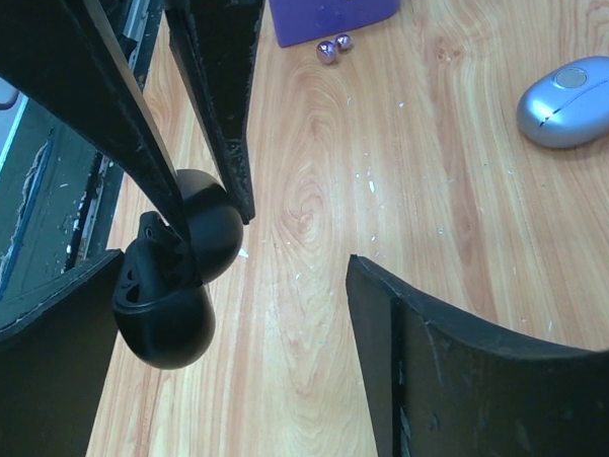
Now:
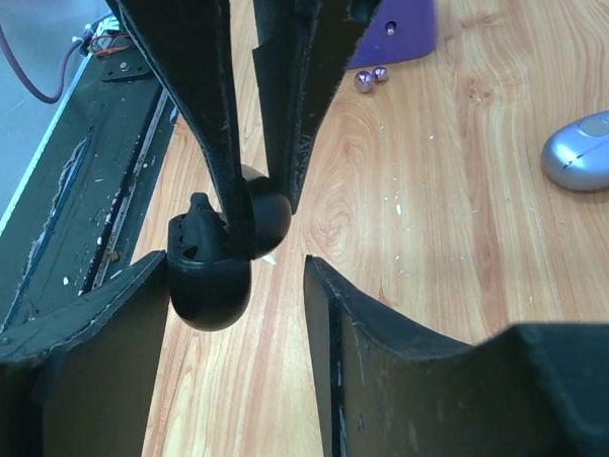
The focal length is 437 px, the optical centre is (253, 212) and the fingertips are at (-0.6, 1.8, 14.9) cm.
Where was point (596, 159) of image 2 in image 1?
[574, 113]
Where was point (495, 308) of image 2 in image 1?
[477, 283]
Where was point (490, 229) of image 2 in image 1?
[468, 198]
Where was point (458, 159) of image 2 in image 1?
[430, 126]
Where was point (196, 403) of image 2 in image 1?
[177, 411]
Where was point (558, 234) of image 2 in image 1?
[540, 197]
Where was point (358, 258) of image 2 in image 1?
[332, 243]
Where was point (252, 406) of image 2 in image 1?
[234, 409]
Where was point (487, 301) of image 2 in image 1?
[469, 276]
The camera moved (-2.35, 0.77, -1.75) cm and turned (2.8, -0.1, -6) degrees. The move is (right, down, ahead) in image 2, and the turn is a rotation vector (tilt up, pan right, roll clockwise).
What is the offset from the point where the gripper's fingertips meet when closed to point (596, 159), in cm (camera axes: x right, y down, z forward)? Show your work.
Match in image 1: (574, 113)
Lens distortion: small, but the point shifts too little to triangulate reliably
Estimated depth: about 26.3 cm
Right of the camera: about 21.0 cm
Down from the camera: about -3.2 cm
From the fingertips = (right, down, depth) - fingertips = (21.0, -3.2, 26.3) - (-0.6, 1.8, 14.9) = (21.6, -5.0, 11.4) cm
Would closing now pinch that exact spot? no
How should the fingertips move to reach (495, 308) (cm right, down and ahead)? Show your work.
Match in image 1: (477, 283)
Lens distortion: small
Corrected for the turn = (477, 283) rotated by (-2.8, 0.1, 6) degrees = (470, 329)
Shift in x = 470 - 495 = -25 px
Pixels from centre = 470 - 253 = 217 px
Depth = (focal length * move right - pixels from centre * move ahead) / shift = (437 * (-2.35) - 217 * (-1.75)) / (-25) = (-1026.95 - (-379.75)) / (-25) = -647.2 / (-25) = 25.9 cm
Right of the camera: about 14.5 cm
Down from the camera: about 5.8 cm
From the fingertips = (right, down, depth) - fingertips = (14.5, 5.8, 25.9) - (-0.6, 1.8, 14.9) = (15.1, 4.0, 11.0) cm
Would closing now pinch that exact spot? no
